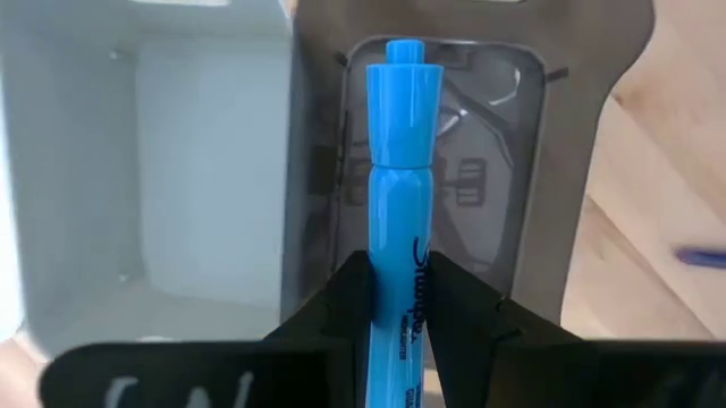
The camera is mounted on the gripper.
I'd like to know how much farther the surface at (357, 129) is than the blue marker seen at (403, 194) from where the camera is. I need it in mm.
approx. 141 millimeters
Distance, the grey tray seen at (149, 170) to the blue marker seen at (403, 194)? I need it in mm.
approx. 230 millimeters
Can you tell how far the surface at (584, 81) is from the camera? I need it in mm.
approx. 180 millimeters
